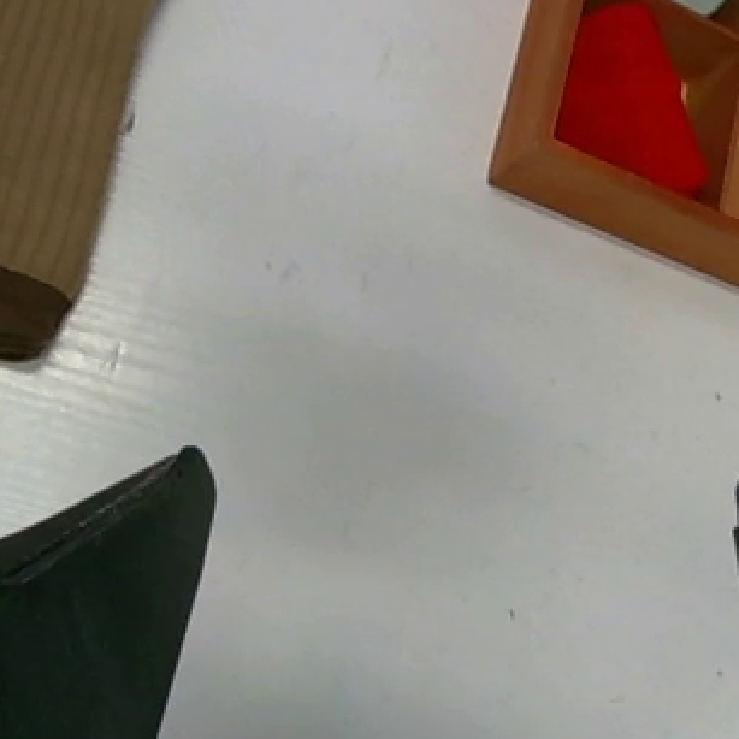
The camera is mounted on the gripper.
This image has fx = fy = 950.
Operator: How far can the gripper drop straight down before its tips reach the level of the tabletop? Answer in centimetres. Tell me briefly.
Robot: The drop is 22.7 centimeters.
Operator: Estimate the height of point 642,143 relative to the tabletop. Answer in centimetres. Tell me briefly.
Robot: It's 4.1 centimeters up.
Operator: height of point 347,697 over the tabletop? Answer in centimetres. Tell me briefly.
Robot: Its height is 0.0 centimeters.
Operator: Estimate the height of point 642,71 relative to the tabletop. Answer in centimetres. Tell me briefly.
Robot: It's 4.2 centimeters up.
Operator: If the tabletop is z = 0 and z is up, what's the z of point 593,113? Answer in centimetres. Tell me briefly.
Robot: Its height is 3.5 centimeters.
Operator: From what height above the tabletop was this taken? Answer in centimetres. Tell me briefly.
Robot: The camera is at 36.6 centimeters.
